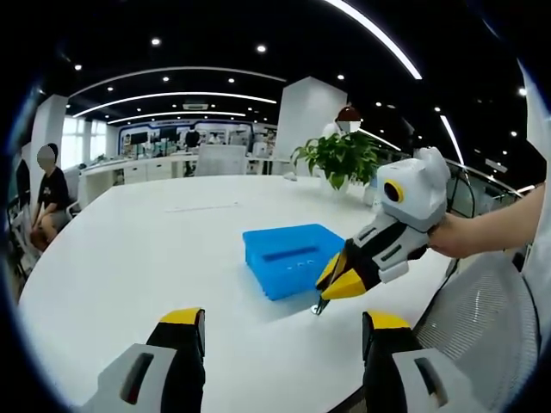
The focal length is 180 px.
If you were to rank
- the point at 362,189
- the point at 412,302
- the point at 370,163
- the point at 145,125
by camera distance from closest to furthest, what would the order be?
the point at 412,302, the point at 370,163, the point at 362,189, the point at 145,125

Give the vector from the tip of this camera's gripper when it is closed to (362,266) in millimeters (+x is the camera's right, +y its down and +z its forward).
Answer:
(77, -14, 59)

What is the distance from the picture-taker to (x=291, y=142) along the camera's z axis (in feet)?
10.468

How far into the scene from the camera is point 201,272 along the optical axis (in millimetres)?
273

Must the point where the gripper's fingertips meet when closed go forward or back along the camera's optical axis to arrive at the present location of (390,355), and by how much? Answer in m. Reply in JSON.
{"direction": "back", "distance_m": 0.063}

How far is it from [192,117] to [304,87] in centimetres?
327.3

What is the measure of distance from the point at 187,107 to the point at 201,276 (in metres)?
5.530

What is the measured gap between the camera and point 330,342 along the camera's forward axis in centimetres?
18.2

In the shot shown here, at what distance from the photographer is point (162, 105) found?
344.9 cm

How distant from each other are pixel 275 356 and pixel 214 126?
539.0 cm

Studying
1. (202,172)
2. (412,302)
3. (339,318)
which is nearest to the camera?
(339,318)

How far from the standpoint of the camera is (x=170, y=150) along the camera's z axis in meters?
4.073

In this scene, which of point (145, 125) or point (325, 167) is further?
point (145, 125)

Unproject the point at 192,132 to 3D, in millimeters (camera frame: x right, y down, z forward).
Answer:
(-2573, -2529, 4114)

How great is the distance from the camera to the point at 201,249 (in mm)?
335

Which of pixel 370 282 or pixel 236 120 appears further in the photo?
pixel 236 120

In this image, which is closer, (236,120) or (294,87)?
(294,87)

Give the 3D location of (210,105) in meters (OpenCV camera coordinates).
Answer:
(-2.087, -3.320, 3.980)

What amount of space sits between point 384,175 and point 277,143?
12.473ft

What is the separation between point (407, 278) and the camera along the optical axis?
0.312 meters

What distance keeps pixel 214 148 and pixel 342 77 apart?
9.139 ft

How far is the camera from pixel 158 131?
3.755 metres

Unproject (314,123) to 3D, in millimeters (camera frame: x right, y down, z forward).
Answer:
(532, -1804, 2878)

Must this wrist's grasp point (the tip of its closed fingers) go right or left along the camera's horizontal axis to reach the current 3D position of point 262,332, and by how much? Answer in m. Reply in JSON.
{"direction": "left", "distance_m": 0.031}

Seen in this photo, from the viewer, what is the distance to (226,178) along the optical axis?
1017 millimetres

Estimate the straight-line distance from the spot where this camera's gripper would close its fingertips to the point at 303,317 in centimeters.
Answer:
12.5

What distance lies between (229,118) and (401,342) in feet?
17.930
